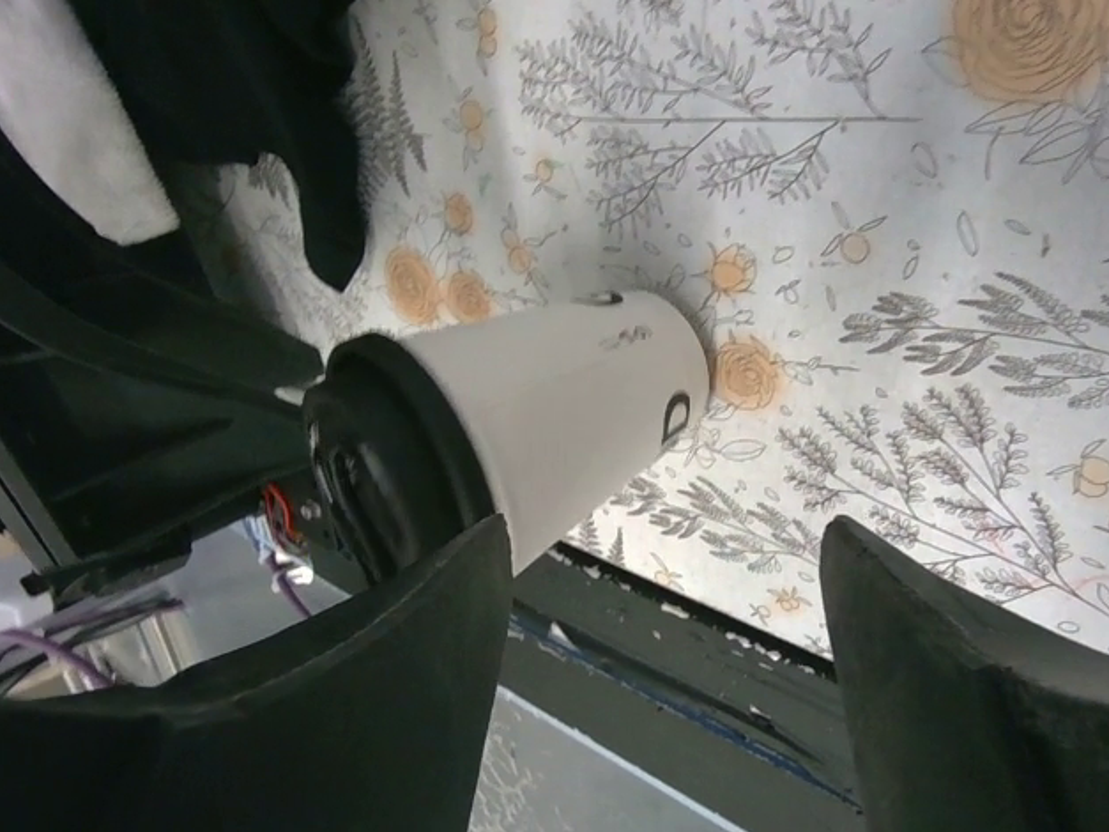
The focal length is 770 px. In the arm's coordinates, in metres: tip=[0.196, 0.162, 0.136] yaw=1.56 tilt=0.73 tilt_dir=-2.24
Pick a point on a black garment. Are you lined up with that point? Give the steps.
Black garment: at (232, 69)
Spot straight below the gripper: (905, 339)
Error right in the image: about -0.314 m
Error up in the image: about 0.081 m
Image right, in the arm's axes = (cos(yaw), sin(yaw)) = (cos(1.56), sin(1.56)) = (0.011, 1.000)
Image up, in the arm's axes = (-sin(yaw), cos(yaw)) = (-1.000, 0.011)
Move = error right * image right + error up * image up = -0.314 * (0.011, 1.000) + 0.081 * (-1.000, 0.011) = (-0.084, -0.313) m
New position = tip + move = (0.196, 0.162) + (-0.084, -0.313) = (0.112, -0.151) m
Length of the move = sqrt((-0.084)^2 + (-0.313)^2) = 0.324 m
Lined up (within 0.02 m)? 0.324 >= 0.02, so no
